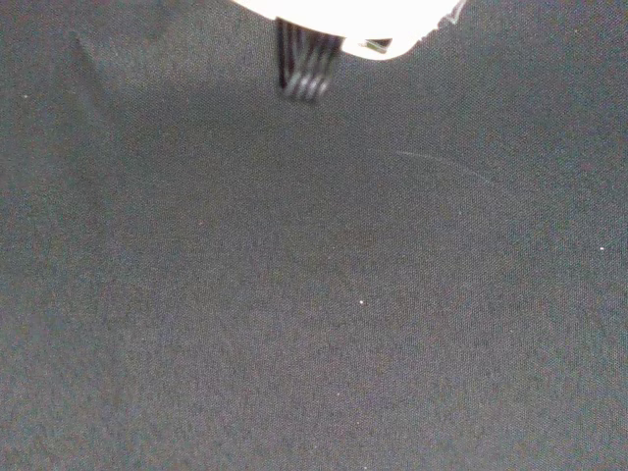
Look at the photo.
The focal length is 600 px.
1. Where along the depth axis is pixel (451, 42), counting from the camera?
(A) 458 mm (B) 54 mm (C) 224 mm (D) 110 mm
(C)
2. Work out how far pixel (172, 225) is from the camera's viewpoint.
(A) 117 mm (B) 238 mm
(B)
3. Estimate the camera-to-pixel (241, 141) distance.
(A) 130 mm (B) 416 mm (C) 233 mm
(C)
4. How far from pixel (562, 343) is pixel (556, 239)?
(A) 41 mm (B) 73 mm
(A)
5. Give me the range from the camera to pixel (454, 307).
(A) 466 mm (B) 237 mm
(B)
